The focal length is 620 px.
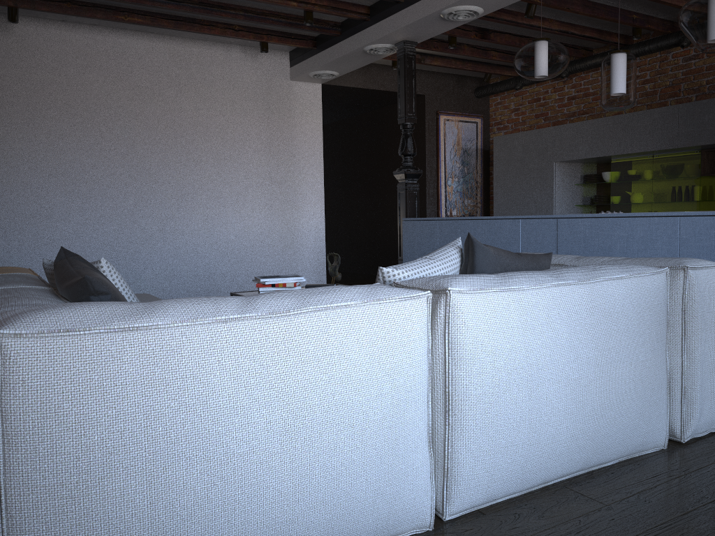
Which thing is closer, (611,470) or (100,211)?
(611,470)

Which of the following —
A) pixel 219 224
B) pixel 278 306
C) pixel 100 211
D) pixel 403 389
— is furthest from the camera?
pixel 219 224

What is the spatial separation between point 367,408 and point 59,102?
18.0 ft

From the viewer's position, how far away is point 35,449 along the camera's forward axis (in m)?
1.14

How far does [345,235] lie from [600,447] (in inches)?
318

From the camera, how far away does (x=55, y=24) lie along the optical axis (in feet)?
18.8

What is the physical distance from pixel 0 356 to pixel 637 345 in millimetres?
1822

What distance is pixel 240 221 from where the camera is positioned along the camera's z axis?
6.78 m

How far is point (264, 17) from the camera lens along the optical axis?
18.2 ft

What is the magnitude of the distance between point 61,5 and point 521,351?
511 cm

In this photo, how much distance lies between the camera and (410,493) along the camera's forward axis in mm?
1604

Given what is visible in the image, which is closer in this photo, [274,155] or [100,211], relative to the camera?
[100,211]

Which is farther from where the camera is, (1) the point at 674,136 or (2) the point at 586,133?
(2) the point at 586,133

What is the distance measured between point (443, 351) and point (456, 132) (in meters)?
6.91

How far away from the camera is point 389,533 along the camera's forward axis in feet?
5.25

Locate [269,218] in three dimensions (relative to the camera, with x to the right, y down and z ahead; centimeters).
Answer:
(-99, -61, 695)

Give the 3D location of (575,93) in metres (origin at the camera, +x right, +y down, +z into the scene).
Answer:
(2.57, -2.11, 7.32)

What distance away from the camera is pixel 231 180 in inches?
264

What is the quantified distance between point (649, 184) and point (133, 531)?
6141 mm

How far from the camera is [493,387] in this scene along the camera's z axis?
5.63 ft

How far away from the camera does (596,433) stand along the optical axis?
6.39 ft

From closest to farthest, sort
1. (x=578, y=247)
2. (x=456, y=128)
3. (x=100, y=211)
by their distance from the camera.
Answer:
(x=578, y=247) < (x=100, y=211) < (x=456, y=128)

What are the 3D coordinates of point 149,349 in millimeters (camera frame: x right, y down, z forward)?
(-423, 157, 1256)
